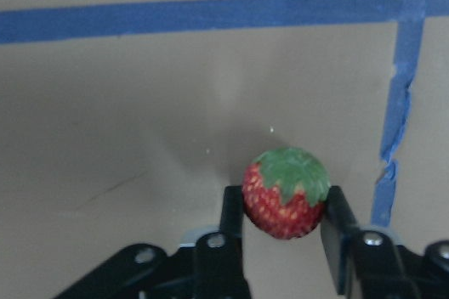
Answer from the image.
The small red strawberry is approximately 1.2 inches in width.
